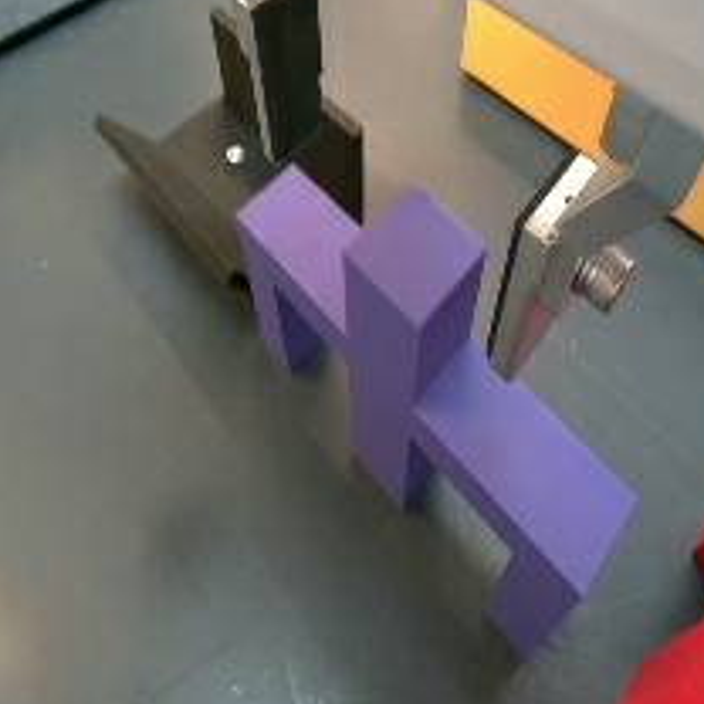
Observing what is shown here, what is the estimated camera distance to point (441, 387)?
6.73 inches

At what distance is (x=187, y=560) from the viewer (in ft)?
0.71

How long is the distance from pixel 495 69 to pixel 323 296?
0.21 m

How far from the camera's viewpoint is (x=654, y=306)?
10.46 inches

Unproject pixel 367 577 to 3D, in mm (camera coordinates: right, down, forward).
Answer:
(6, 68, 214)

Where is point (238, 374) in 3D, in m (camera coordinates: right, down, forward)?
(-0.054, 0.008, 0.256)

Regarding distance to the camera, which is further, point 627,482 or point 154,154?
point 154,154

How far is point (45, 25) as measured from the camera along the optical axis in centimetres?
38.8

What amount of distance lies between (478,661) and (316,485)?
0.273 feet

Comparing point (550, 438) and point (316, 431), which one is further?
point (316, 431)

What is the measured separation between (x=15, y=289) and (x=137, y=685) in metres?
0.17

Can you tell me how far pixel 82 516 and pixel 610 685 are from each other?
217 mm

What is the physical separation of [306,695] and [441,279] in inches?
5.02

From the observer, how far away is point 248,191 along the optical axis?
0.983 feet

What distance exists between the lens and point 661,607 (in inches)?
8.05

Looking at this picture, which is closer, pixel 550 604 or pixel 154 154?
pixel 550 604

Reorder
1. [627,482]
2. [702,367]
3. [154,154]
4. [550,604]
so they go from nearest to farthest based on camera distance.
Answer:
[550,604], [627,482], [702,367], [154,154]

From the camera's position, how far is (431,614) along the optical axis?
0.678ft

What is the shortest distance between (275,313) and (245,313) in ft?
0.16

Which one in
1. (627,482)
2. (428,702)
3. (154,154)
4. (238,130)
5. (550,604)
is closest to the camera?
(550,604)

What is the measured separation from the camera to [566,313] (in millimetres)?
265

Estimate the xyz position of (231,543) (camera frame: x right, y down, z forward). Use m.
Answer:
(-0.050, 0.059, 0.220)

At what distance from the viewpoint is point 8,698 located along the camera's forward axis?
0.20 m
